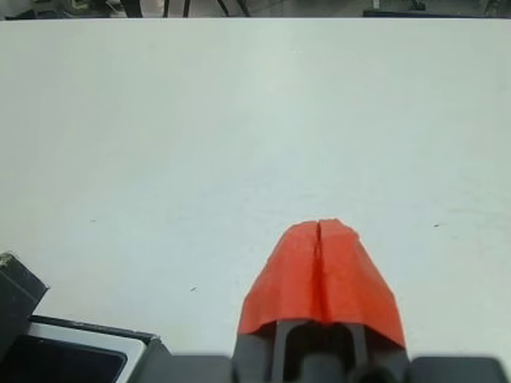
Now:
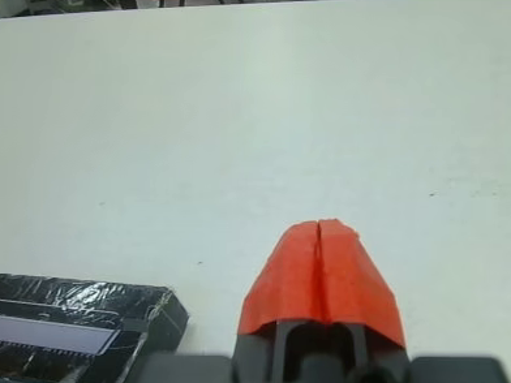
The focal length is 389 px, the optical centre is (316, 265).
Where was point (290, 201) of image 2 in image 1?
[289, 226]
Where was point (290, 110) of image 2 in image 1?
[292, 129]
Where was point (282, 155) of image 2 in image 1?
[282, 177]
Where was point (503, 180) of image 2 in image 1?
[510, 213]
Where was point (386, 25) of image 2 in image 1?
[391, 46]
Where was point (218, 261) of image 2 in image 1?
[212, 288]
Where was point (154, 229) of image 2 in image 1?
[147, 251]
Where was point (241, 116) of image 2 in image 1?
[242, 134]
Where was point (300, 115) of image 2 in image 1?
[302, 135]
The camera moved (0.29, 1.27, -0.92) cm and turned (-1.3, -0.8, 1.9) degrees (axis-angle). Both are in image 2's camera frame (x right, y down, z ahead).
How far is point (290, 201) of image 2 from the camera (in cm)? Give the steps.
In image 1: (289, 226)
Lens distortion: small
Corrected for the turn = (289, 226) rotated by (1.3, 0.8, -1.9) degrees = (293, 218)
Parallax in y = 218 − 201 = 17 px
Pixels from centre = 218 − 265 = -47 px
Depth = (focal length × move down − pixels from centre × move ahead) ÷ parallax = (389 × 1.27 − (-47) × (-0.92)) ÷ 17 = (494.03 − 43.24) ÷ 17 = 450.79 ÷ 17 = 26.5 cm
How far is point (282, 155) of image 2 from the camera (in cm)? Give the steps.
In image 1: (282, 177)
Lens distortion: small
Corrected for the turn = (282, 177) rotated by (1.3, 0.8, -1.9) degrees = (284, 169)
Parallax in y = 169 − 155 = 14 px
Pixels from centre = 169 − 265 = -96 px
Depth = (focal length × move down − pixels from centre × move ahead) ÷ parallax = (389 × 1.27 − (-96) × (-0.92)) ÷ 14 = (494.03 − 88.32) ÷ 14 = 405.71 ÷ 14 = 29.0 cm
